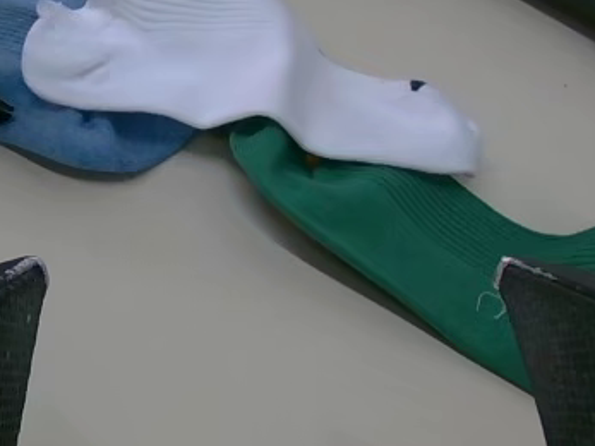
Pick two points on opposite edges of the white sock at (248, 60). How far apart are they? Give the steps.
Real size ≈ 18.2 cm
Opposite edges: (38, 8), (460, 114)
Apparent size = √((460 − 38)² + (114 − 8)²) = 435 px
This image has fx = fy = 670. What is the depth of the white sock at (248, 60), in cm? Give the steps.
Depth = focal length × real size / apparent size = 670 × 18.2 / 435 = 28.0 cm
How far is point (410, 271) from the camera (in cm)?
22.3
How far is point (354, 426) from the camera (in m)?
0.187
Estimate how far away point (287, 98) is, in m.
0.252
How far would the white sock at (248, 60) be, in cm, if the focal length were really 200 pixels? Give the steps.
Depth = focal length × real size / apparent size = 200 × 18.2 / 435 = 8.4 cm
